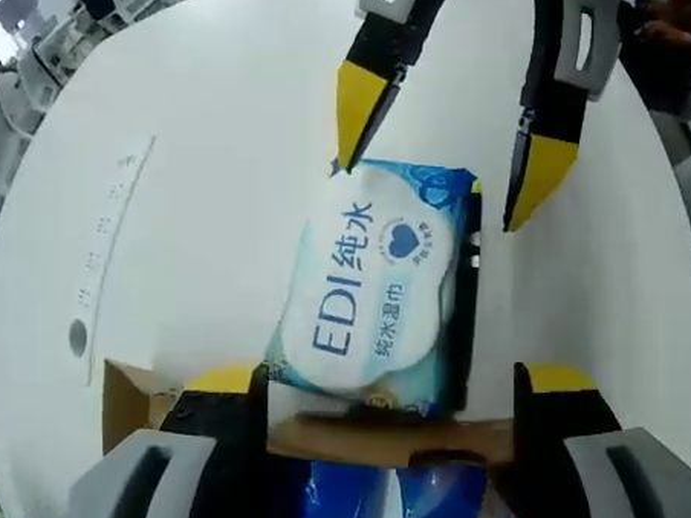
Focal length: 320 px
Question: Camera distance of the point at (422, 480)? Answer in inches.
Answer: 4.7

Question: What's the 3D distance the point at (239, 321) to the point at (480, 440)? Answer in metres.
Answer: 0.175

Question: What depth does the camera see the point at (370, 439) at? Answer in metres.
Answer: 0.124

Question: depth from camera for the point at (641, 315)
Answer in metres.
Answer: 0.164

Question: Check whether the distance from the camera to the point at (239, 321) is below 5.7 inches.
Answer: No.

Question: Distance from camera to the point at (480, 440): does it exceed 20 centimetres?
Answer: No.

